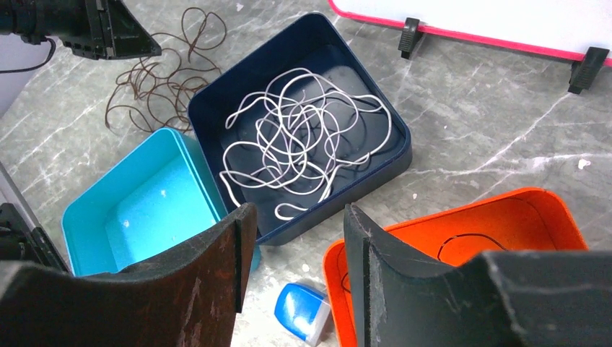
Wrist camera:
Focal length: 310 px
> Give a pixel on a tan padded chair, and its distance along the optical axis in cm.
No tan padded chair in view, so I can't say.
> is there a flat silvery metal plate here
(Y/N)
N
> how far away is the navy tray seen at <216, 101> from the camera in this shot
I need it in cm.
Roughly 37.0 centimetres
